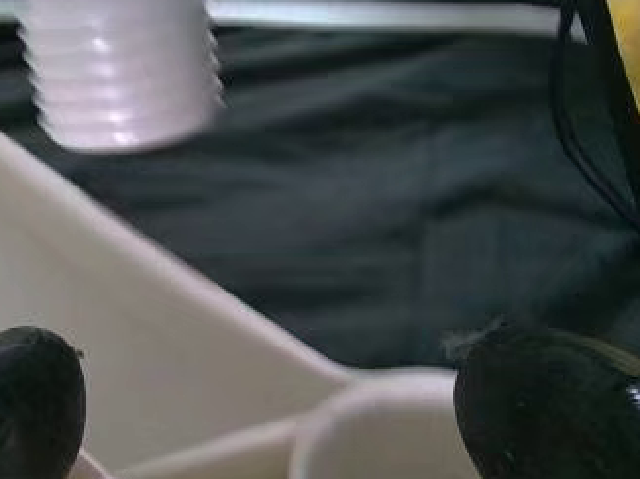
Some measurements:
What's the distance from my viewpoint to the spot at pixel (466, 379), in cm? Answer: 10.4 centimeters
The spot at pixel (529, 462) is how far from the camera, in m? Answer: 0.085 meters
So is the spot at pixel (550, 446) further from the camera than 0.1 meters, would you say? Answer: no
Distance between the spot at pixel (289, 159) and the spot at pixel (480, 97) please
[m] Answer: 0.092 meters
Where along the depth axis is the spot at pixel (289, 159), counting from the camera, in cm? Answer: 33.7 centimeters
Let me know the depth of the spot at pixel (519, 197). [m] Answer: 0.312 meters
